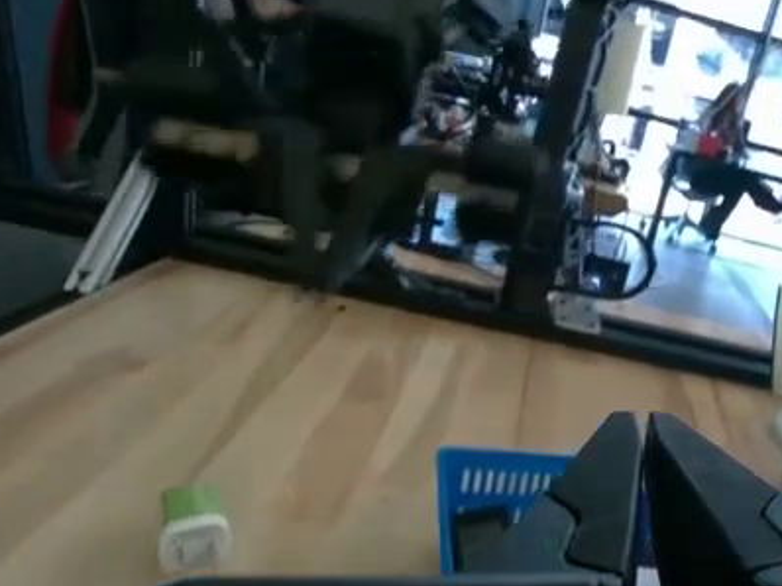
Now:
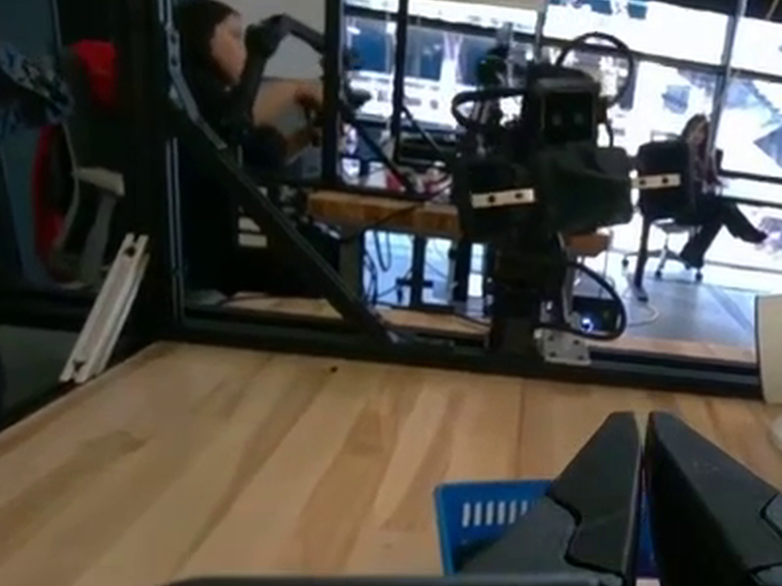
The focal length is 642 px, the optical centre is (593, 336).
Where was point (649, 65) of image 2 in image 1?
[687, 23]
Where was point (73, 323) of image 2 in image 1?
[79, 228]
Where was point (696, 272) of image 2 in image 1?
[711, 244]
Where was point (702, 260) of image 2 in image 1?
[718, 232]
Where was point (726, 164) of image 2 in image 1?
[753, 135]
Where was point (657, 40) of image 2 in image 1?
out of view
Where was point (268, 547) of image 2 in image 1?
[264, 487]
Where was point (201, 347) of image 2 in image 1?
[209, 269]
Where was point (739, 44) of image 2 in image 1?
out of view
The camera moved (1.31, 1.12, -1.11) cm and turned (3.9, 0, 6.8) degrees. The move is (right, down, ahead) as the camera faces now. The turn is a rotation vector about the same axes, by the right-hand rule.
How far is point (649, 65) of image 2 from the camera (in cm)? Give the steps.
Match in image 1: (687, 23)
Lens distortion: small
Without the rotation = (687, 23) rotated by (-3.9, 0, -6.8) degrees = (650, 67)
Shift in y = 67 - 65 = 2 px, too small to triangulate
Estimated depth: about 411.0 cm
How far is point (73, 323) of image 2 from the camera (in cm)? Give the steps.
Match in image 1: (79, 228)
Lens distortion: too large to triangulate
Estimated depth: about 64.5 cm
